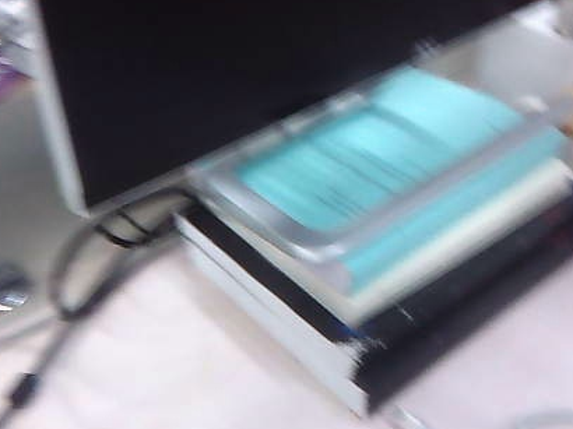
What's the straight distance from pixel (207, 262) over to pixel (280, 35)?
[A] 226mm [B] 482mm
A
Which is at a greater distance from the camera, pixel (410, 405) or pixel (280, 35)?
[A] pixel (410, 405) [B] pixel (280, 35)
A
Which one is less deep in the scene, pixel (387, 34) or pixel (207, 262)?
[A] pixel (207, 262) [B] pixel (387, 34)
B
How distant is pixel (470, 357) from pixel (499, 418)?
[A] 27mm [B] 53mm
B
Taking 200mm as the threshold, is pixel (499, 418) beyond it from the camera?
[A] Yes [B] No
A
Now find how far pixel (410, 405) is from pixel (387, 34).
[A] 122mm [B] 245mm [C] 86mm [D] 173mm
B
